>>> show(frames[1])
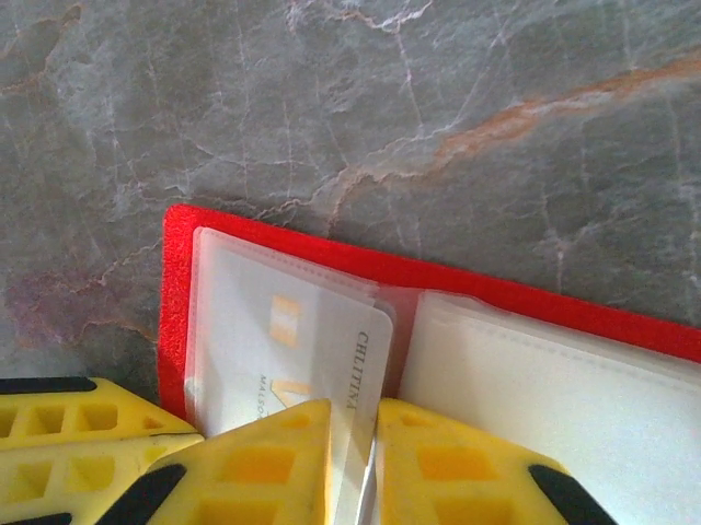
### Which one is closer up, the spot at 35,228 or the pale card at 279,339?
pale card at 279,339

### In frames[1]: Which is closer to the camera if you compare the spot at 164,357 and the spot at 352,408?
spot at 352,408

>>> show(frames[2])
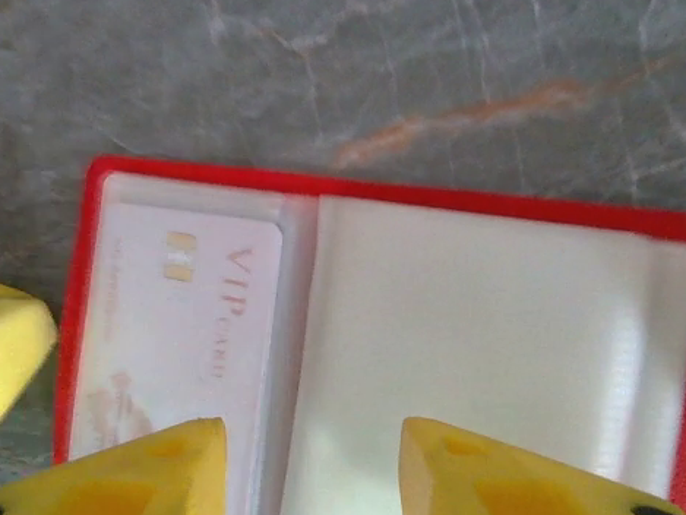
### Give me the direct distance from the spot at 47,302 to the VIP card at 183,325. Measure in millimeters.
57

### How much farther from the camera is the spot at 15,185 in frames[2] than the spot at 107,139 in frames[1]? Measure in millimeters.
36

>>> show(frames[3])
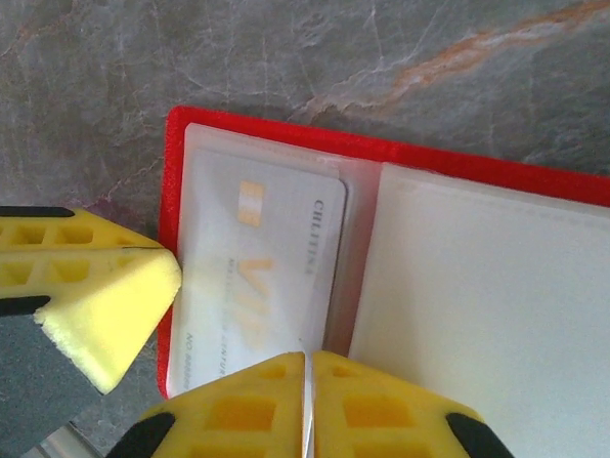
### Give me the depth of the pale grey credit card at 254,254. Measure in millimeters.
106

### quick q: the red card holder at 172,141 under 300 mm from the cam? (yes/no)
yes

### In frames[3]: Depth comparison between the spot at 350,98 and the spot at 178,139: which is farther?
spot at 178,139

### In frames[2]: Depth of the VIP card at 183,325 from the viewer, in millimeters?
139

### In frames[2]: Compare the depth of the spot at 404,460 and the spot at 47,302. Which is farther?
spot at 47,302

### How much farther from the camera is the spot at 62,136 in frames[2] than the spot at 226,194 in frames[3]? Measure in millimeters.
54

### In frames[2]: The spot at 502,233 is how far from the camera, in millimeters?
110

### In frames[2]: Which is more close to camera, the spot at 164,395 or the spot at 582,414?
spot at 582,414

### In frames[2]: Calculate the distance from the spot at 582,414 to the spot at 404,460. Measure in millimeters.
34

